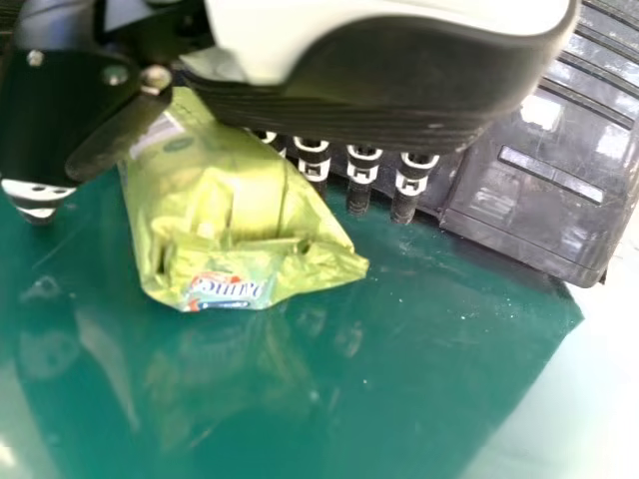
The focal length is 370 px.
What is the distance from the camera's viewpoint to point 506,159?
0.177 metres

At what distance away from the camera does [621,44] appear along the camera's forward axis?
0.456ft

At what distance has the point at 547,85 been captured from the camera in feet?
0.529

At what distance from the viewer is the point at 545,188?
172 millimetres

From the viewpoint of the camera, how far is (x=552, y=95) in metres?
0.161

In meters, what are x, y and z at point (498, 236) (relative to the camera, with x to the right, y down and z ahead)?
(0.090, 0.011, 0.187)

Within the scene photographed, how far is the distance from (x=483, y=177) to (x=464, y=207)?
1.9 cm

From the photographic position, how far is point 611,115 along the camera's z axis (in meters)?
0.151

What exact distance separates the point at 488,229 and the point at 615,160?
8.1 centimetres

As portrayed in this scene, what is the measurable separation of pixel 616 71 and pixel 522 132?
0.064 m

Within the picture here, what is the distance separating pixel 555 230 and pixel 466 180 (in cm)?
5.7

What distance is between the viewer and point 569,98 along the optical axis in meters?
0.158

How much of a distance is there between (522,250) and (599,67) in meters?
0.108

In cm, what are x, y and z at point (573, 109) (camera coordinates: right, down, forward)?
(12.4, -5.5, 15.9)

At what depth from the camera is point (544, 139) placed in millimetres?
168

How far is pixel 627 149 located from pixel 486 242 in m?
0.095

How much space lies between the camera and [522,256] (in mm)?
183

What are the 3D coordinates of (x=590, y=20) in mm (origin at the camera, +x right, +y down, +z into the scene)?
(134, -102, 143)
